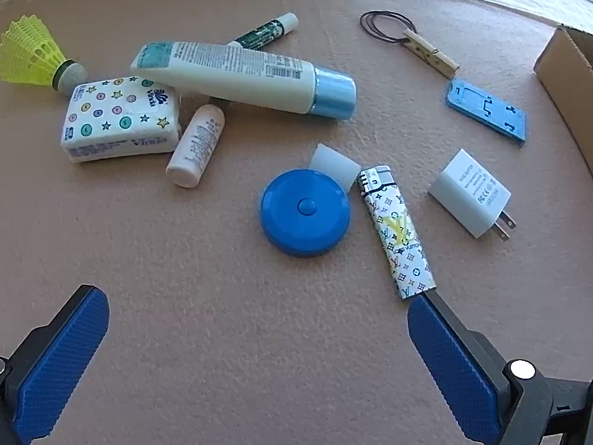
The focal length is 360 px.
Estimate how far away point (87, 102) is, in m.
0.212
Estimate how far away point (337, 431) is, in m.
0.147
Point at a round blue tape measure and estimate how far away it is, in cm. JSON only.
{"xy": [306, 212], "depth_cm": 19.4}
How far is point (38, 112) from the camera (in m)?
0.245
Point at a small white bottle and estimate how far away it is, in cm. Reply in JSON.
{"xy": [196, 146], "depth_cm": 20.8}
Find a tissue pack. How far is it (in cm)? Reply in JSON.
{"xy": [121, 122], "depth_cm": 20.4}
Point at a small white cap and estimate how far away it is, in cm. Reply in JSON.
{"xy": [334, 165], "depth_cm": 21.2}
